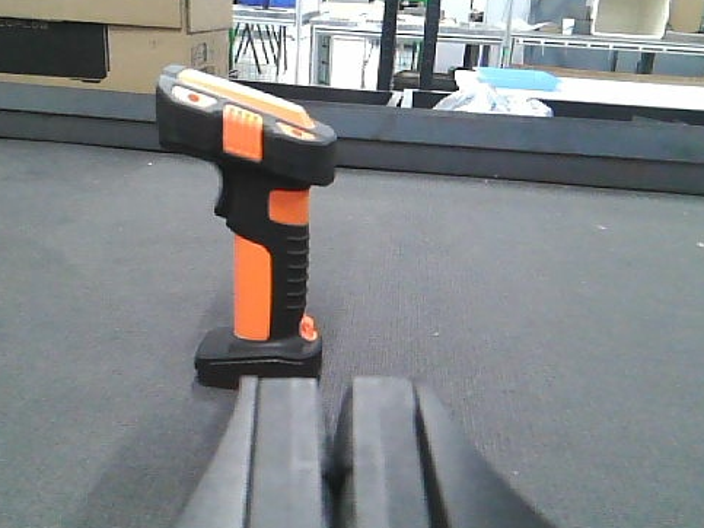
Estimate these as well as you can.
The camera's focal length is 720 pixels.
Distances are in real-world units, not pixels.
How far would I have to move to get from pixel (3, 102) to pixel (50, 9) in a straight line?
Answer:
0.14 meters
Check whether the distance from the camera to pixel (174, 98) is below 0.18 meters. True or false?
Answer:
false
Quick one: depth of pixel (50, 9)?
Answer:
0.94 meters
Distance from camera to pixel (3, 102): does it exceed 0.49 meters? True or false?
Answer:
true
How far from the camera would you say pixel (701, 280) is?
Answer:
0.64 meters
Is pixel (80, 159) less than 1.6 meters out from the lens? True or false?
Answer:
true
How far is pixel (671, 359) from me, looking through this camera?
Answer:
0.50 meters
What is the depth value of pixel (277, 190)?
Answer:
0.40 meters
